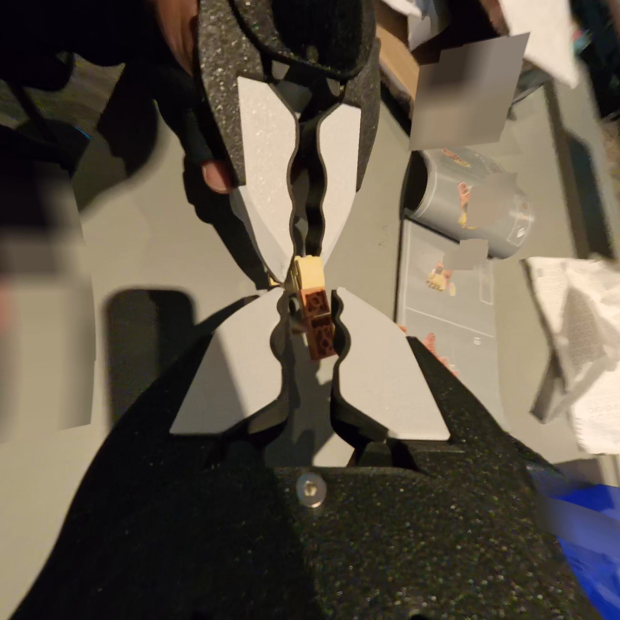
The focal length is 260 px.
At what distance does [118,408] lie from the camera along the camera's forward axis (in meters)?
0.142

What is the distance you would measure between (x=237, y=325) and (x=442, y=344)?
8.12 inches

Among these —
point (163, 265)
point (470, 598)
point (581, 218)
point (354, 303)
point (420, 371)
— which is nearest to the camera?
point (470, 598)

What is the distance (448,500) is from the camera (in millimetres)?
49

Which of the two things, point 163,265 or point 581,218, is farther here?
point 581,218

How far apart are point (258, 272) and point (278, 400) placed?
13.4cm

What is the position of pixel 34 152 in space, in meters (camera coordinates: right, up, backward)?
(-0.272, 0.155, -0.257)

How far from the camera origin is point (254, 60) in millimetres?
107

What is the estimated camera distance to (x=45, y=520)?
0.122 meters

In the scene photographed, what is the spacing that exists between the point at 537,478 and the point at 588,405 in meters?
0.109

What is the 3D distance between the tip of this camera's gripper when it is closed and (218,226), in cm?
9.3

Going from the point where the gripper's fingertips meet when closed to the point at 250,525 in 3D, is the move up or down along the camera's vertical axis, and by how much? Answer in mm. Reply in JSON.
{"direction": "down", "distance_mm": 47}

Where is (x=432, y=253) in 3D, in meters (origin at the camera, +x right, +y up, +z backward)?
(0.123, 0.056, -0.260)

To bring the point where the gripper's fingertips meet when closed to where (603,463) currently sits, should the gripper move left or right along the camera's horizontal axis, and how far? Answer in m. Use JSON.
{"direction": "right", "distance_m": 0.335}

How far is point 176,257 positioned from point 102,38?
146 millimetres

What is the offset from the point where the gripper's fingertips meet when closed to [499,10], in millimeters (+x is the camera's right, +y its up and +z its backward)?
(193, 295, -121)

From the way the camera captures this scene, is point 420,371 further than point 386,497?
Yes

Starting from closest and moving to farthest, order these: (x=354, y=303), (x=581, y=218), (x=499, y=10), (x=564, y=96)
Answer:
1. (x=354, y=303)
2. (x=499, y=10)
3. (x=581, y=218)
4. (x=564, y=96)

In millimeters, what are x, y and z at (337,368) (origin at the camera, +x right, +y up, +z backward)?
(9, -18, -82)

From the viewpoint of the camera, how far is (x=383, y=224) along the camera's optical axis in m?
0.250

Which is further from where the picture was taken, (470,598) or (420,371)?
(420,371)

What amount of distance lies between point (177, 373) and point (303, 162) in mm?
143

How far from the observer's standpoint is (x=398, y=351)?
0.088m

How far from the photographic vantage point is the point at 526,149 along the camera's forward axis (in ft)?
1.314

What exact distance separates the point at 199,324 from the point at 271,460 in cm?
9.8

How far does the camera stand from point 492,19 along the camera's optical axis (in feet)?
0.863

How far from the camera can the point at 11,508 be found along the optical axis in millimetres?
118
